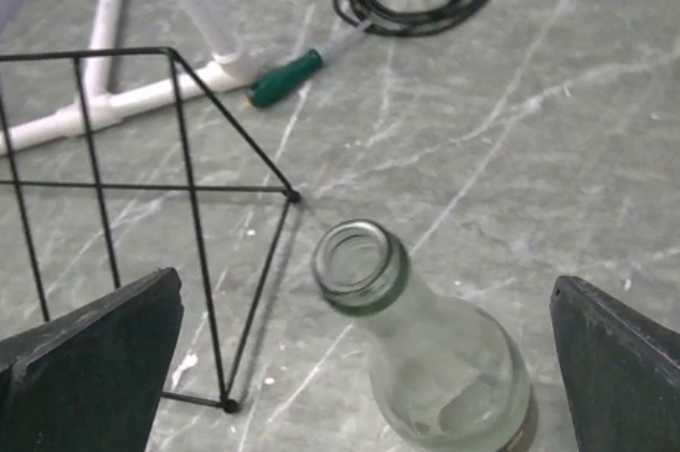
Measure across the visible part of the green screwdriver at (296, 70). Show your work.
True span ≈ 15.0 cm
Edge pixels: (250, 100), (370, 25)
Span in the image = √((370 - 250)² + (100 - 25)²) = 142 px
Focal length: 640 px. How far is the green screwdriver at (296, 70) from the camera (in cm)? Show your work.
Distance = focal length × true span / span in the image = 640 × 15.0 / 142 = 67.6 cm
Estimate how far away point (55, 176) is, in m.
0.703
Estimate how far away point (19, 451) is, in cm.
8.5
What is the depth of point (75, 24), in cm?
82.7
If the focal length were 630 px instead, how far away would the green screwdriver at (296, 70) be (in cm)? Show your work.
Distance = focal length × true span / span in the image = 630 × 15.0 / 142 = 66.5 cm
